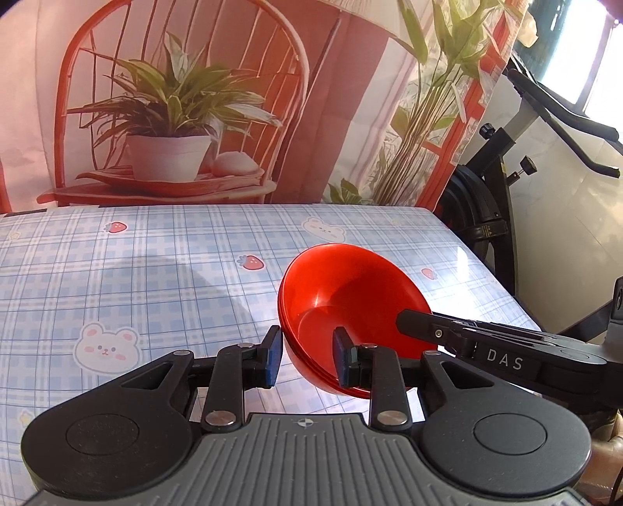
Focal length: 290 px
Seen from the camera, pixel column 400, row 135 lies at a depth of 59cm.
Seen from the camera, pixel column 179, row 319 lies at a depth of 26cm.
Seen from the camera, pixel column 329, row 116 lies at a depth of 50cm.
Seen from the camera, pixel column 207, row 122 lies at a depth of 41cm.
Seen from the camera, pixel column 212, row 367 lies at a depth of 9cm.
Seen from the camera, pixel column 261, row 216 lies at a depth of 42cm.
